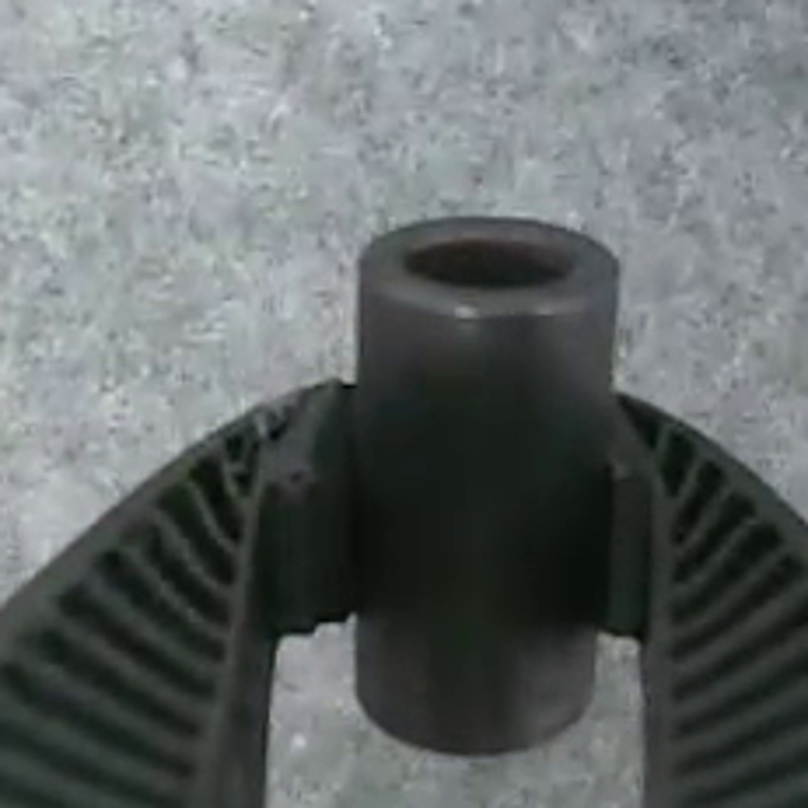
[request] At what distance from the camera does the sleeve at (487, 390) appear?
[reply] Maybe 11.9 cm.
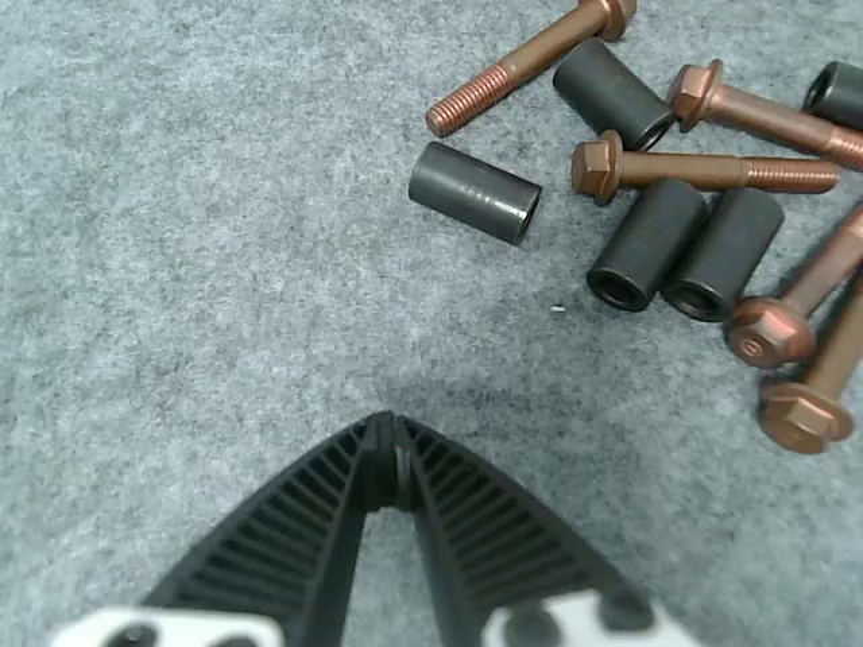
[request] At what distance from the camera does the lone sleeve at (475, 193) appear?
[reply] Maybe 16.4 cm.
